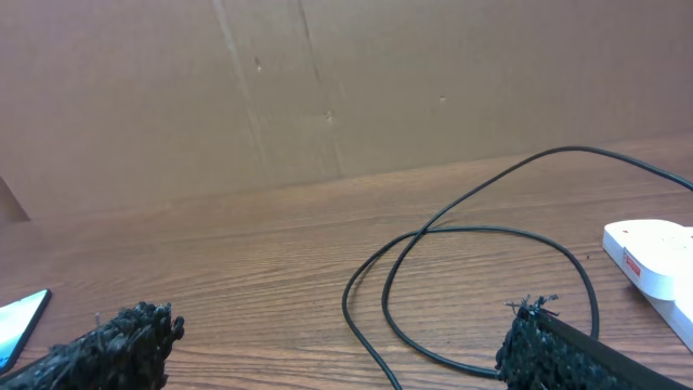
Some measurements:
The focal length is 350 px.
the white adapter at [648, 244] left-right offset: right: 24.9 cm
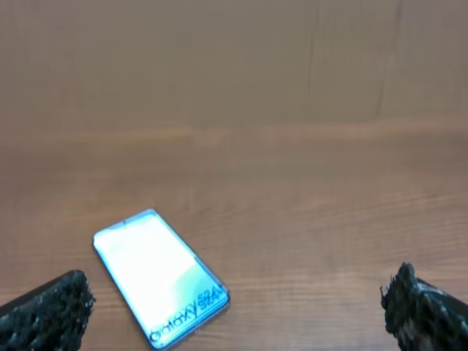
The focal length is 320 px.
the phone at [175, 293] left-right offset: left: 6.0 cm
